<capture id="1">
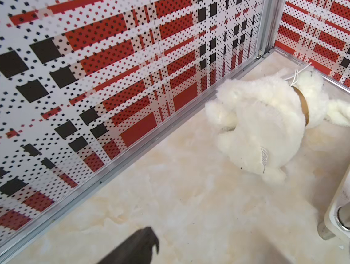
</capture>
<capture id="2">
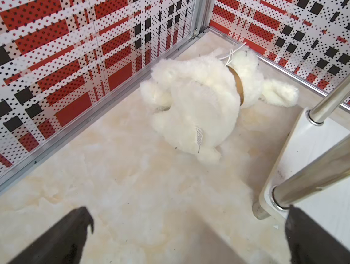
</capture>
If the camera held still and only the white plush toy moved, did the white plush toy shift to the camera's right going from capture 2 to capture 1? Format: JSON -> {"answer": "yes"}
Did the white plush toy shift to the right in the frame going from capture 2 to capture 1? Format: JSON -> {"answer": "yes"}
